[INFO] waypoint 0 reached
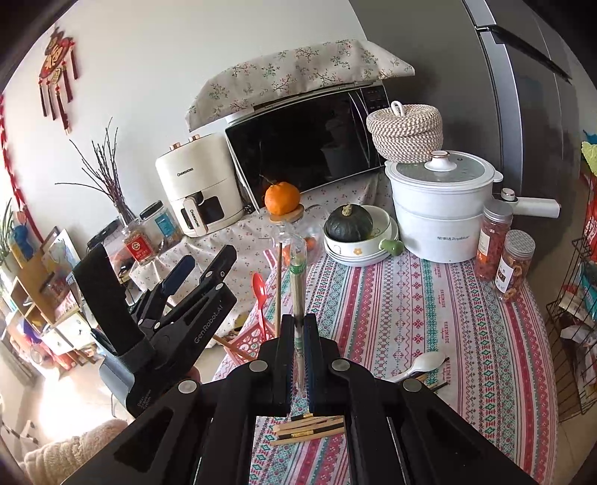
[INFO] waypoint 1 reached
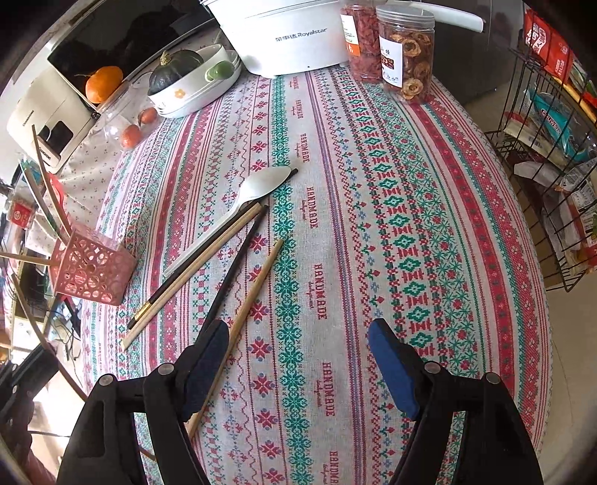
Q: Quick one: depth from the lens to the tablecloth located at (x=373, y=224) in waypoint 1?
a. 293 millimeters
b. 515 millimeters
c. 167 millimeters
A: c. 167 millimeters
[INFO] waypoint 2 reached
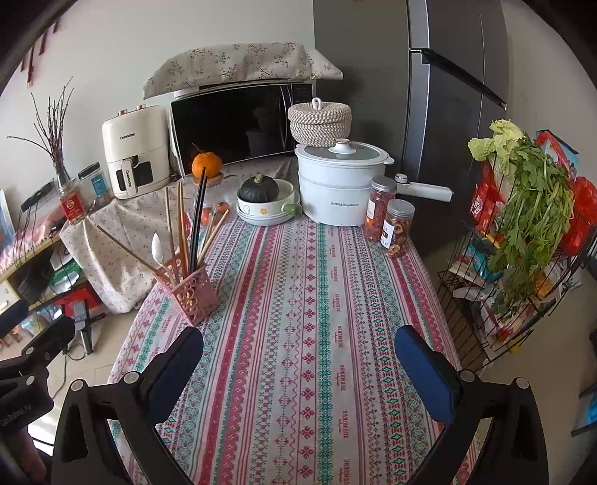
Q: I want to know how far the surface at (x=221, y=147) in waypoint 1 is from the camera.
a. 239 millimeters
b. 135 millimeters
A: a. 239 millimeters
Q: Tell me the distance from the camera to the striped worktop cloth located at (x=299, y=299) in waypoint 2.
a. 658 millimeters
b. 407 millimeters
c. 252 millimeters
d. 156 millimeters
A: b. 407 millimeters
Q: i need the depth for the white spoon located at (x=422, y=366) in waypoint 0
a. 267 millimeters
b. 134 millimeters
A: a. 267 millimeters
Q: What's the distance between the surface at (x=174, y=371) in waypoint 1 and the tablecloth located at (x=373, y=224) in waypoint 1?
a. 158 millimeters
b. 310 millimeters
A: a. 158 millimeters
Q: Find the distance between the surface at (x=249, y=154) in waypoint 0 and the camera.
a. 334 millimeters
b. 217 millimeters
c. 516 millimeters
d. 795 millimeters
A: c. 516 millimeters
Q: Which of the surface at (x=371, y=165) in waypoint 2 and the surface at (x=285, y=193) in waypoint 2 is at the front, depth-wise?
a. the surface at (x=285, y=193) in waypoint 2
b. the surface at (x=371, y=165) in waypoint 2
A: b. the surface at (x=371, y=165) in waypoint 2
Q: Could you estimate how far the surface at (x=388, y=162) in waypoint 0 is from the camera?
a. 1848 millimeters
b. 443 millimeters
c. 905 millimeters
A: b. 443 millimeters
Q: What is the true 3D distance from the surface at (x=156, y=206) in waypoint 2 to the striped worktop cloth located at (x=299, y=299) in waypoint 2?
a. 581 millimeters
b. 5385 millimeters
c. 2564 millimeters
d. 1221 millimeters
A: a. 581 millimeters
